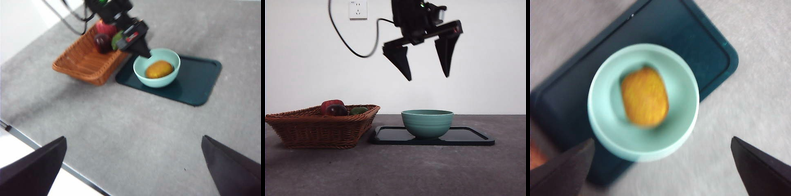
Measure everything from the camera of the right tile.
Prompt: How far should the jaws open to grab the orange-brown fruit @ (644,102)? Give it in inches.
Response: 2.1 in

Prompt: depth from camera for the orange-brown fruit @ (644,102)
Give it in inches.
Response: 8.5 in

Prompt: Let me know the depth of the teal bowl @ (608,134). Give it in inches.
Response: 8.3 in

